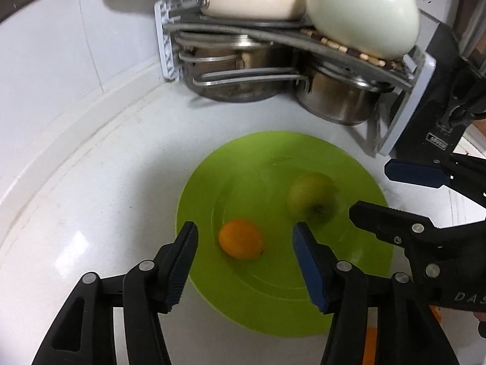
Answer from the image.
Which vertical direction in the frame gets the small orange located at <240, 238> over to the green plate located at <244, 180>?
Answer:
up
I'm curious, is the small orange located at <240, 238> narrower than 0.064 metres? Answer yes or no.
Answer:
yes
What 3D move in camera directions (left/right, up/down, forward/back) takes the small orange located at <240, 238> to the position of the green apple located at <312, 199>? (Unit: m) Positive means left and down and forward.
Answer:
[-0.063, -0.028, 0.021]
